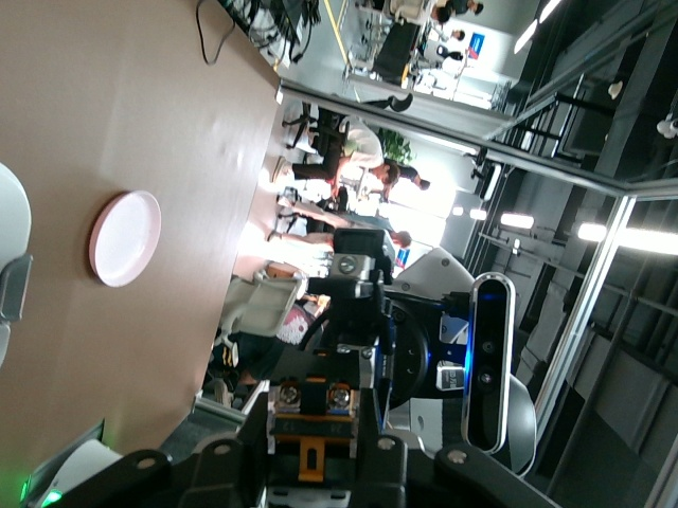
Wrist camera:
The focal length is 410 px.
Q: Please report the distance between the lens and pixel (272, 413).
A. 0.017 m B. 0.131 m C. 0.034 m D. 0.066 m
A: B.
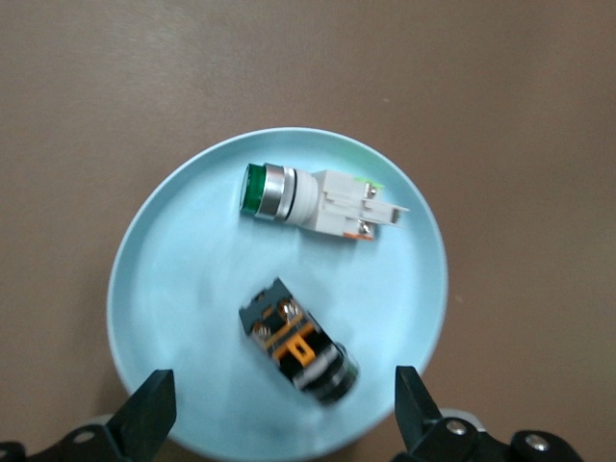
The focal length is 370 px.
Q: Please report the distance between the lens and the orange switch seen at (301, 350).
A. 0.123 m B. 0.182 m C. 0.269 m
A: B.
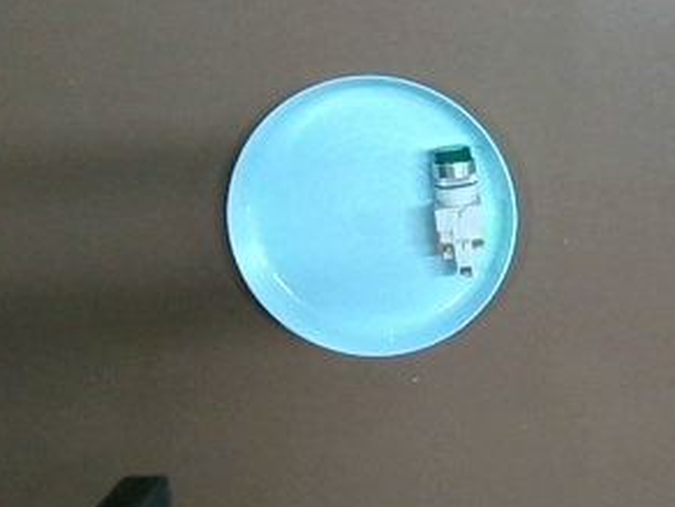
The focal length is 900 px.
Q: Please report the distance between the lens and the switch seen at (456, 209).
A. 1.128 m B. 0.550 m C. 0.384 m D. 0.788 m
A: B.
